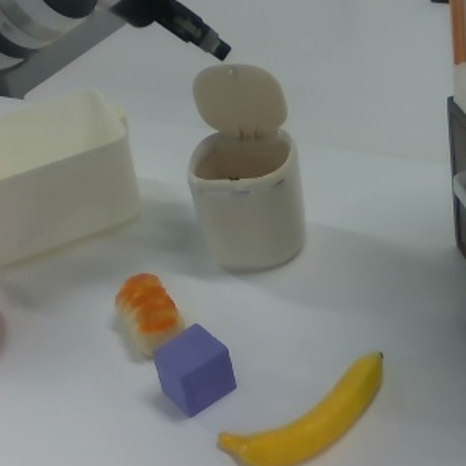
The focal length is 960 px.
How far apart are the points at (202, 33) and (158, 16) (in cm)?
5.4
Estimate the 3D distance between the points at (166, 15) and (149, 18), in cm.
2.0
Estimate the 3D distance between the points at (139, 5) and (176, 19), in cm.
4.9
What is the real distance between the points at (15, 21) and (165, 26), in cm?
22.4
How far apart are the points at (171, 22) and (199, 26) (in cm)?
3.3
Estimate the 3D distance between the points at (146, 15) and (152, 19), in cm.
1.0
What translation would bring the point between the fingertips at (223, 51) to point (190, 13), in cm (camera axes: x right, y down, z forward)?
-3.2, -3.3, -7.4
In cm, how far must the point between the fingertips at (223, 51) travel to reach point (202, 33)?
10.2
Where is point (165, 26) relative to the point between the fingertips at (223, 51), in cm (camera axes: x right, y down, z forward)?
-6.0, -1.7, -8.6
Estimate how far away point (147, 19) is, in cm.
108.5
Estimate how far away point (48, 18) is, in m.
0.924
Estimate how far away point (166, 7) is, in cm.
108.4
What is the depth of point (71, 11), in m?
0.930
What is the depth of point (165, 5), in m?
1.082
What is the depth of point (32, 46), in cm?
96.5
